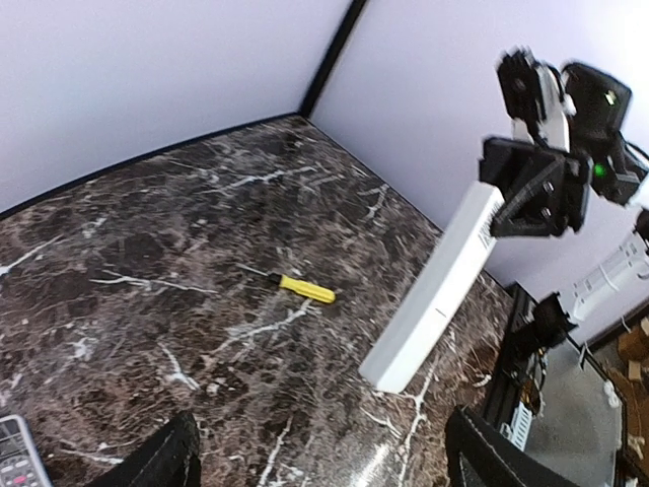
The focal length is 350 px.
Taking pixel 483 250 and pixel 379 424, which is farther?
pixel 379 424

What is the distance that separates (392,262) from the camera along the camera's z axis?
0.634 meters

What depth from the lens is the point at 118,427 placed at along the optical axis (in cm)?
28.9

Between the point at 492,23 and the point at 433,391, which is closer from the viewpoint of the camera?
the point at 433,391

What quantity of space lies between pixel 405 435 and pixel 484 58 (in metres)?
0.731

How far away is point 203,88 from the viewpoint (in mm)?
580

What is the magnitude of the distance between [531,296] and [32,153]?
1083 mm

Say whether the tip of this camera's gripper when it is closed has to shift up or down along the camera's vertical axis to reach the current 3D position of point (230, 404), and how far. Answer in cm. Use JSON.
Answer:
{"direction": "down", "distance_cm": 12.7}

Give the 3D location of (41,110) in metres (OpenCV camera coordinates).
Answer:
(-0.370, -0.182, 0.343)

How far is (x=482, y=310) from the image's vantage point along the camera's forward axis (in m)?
0.653

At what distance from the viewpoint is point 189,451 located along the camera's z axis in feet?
0.272

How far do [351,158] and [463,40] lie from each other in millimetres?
391

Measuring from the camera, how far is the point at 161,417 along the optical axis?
31.8 cm

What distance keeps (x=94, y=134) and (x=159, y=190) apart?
0.144 m

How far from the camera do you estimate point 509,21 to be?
1.790 feet

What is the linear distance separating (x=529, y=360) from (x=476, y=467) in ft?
2.203

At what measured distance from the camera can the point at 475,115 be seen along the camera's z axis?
0.686 meters

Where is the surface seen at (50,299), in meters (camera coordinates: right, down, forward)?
(-0.324, 0.067, 0.336)

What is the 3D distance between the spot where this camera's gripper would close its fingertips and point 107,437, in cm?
32.0

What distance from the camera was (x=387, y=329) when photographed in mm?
213

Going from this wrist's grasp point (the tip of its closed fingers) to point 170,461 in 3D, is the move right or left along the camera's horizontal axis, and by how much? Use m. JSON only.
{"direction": "left", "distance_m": 0.039}

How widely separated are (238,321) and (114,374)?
0.174m

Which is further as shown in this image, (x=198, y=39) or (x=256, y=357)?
(x=198, y=39)

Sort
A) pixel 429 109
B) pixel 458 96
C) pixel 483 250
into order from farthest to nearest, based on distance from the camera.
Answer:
pixel 429 109 > pixel 458 96 > pixel 483 250

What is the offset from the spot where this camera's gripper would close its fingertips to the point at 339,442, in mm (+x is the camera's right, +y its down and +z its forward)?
(26, 187, 286)

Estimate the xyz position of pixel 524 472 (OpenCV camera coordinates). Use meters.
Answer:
(0.044, 0.048, 0.053)

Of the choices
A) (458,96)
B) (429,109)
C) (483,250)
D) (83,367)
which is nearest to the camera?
(483,250)
